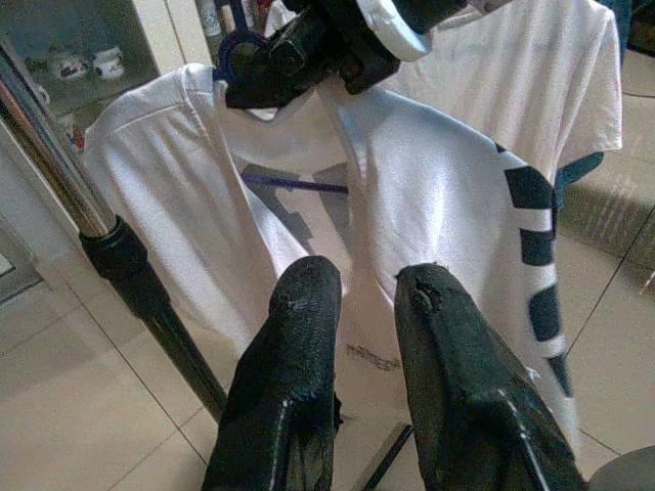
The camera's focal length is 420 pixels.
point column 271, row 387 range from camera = 0.062m.
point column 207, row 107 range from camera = 0.275m.
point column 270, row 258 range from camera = 0.336m.
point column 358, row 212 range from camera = 0.273m.
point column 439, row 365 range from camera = 0.065m.
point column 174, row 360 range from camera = 0.329m.
